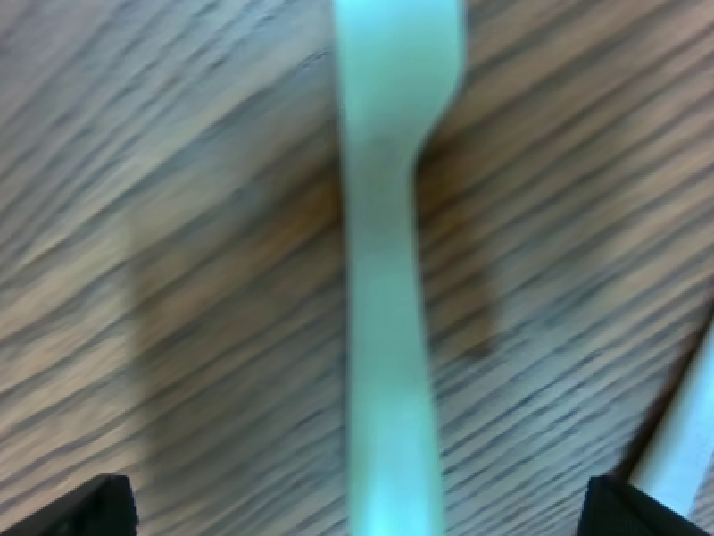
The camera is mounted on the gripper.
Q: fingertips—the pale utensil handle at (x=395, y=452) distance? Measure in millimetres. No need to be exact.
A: 37
